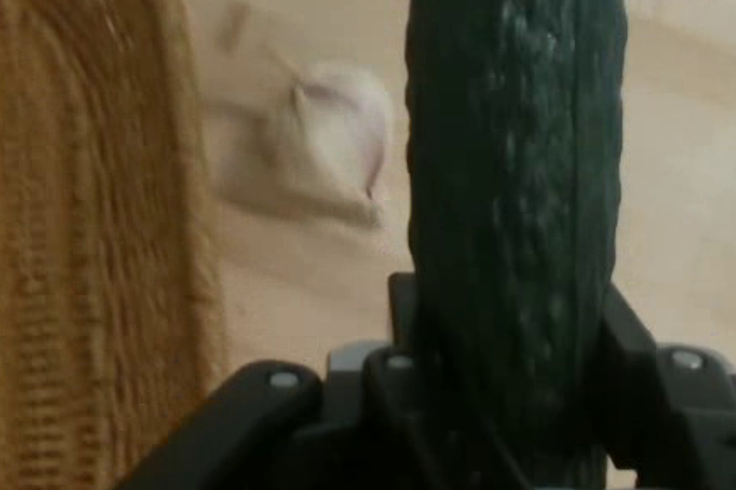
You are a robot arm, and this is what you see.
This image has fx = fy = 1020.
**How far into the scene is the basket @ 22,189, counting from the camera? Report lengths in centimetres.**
36.0 centimetres

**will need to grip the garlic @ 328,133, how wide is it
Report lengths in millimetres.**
44 millimetres

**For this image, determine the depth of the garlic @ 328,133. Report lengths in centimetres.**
34.1 centimetres

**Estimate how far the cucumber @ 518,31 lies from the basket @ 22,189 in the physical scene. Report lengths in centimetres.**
26.1 centimetres

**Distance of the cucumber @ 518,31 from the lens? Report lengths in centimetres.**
13.8 centimetres

